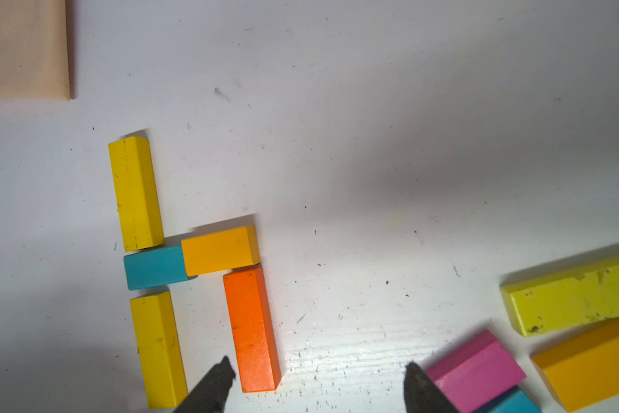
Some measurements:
how much to nudge the hand left or right for the spare yellow block
Right 171 mm.
By how much should the gripper move forward to bring its tips level with the spare yellow block?
66 mm.
